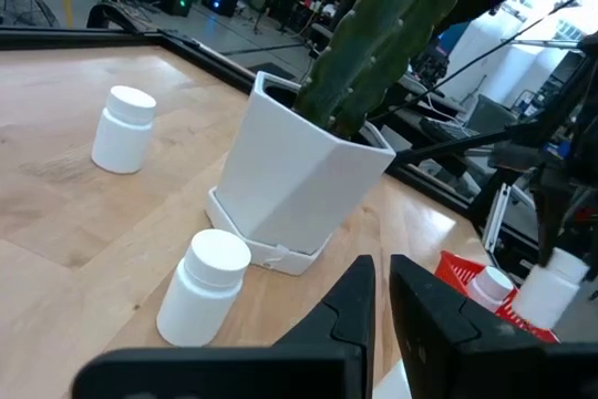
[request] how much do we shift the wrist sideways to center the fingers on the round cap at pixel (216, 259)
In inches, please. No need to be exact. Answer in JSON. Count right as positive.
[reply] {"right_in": -3}
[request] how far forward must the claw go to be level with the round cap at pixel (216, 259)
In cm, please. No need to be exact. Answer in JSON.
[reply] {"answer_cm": 8}
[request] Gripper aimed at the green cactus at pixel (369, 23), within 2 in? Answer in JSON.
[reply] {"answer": false}
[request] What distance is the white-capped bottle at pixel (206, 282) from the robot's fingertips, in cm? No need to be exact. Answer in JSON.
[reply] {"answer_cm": 13}
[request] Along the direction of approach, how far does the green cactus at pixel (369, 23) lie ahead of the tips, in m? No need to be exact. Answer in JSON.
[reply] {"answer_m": 0.20}
